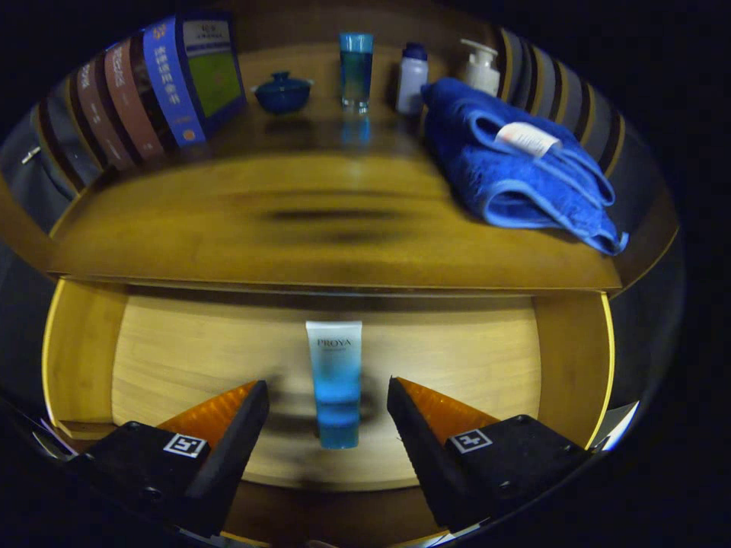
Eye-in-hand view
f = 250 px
The spot at pixel (490, 197) has a depth from the camera of 114 millimeters.
The depth at the wooden counter located at (291, 243) is 118 millimeters.
The nearer to the camera, of the spot at pixel (256, 291) and the spot at pixel (324, 160), is the spot at pixel (256, 291).
The range from the camera to the folded towel located at (519, 167) is 108 millimeters.
Looking through the camera, the spot at pixel (455, 226) is about 134 millimeters away.
